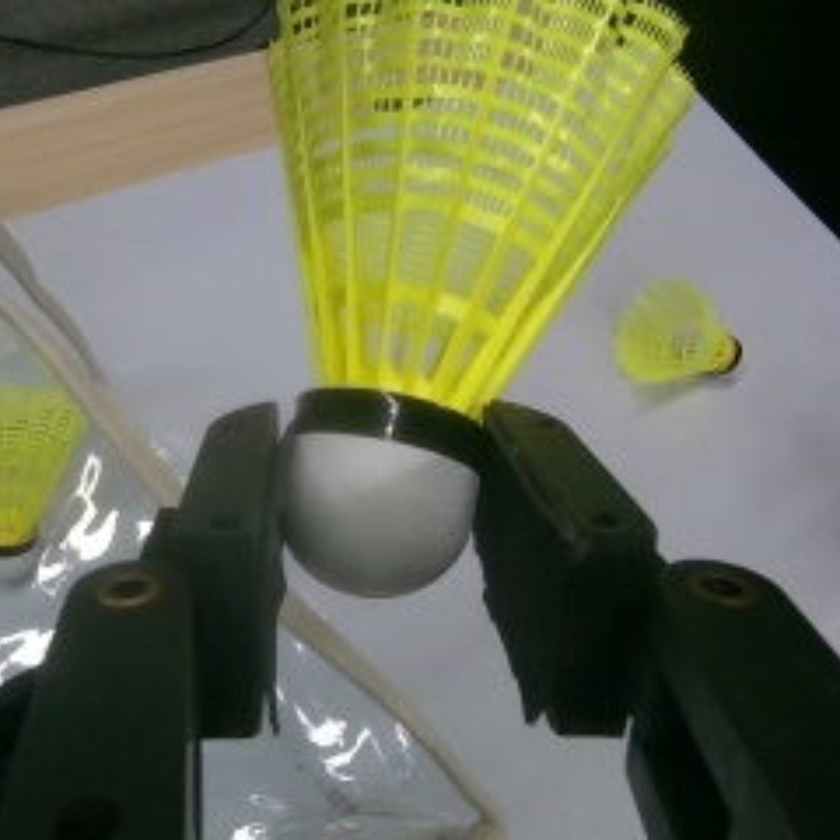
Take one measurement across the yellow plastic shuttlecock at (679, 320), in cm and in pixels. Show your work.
Physical size ≈ 5.8 cm
Opposite edges: (679, 281), (679, 376)
Apparent size = 376 - 281 = 95 px
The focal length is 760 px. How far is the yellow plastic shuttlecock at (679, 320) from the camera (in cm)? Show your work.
Depth = focal length * physical size / apparent size = 760 * 5.8 / 95 = 46.4 cm
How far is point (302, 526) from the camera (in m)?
0.094
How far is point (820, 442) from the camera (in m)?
0.489
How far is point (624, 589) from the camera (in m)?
0.073
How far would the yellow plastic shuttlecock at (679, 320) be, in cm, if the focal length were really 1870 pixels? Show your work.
Depth = focal length * physical size / apparent size = 1870 * 5.8 / 95 = 114.2 cm
